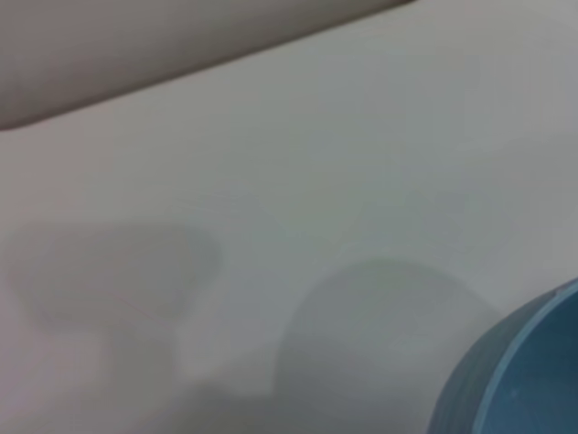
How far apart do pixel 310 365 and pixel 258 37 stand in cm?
24.9

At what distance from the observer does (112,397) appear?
26.3 cm

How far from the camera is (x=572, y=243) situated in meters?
0.34

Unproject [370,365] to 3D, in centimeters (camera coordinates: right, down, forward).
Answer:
(4.2, 7.7, 28.8)

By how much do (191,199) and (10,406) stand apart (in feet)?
0.44

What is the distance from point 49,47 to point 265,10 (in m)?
0.15

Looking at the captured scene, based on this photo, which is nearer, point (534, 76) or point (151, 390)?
point (151, 390)

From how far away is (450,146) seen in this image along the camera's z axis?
1.183ft

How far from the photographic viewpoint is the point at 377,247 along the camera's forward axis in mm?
319

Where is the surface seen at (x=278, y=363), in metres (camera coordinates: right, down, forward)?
(-0.005, 0.074, 0.281)

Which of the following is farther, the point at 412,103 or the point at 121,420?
the point at 412,103

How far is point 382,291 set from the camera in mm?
307

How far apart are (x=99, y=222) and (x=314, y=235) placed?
0.12 metres

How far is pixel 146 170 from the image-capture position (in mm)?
321

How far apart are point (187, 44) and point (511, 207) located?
0.24 metres

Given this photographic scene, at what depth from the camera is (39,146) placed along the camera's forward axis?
1.044 ft

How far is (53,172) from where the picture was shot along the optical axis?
0.31m

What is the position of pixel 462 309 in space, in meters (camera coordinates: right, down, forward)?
(0.096, 0.051, 0.310)

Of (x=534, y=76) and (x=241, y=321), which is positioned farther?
(x=534, y=76)

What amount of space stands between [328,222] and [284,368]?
3.43 inches

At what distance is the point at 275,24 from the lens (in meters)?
0.41
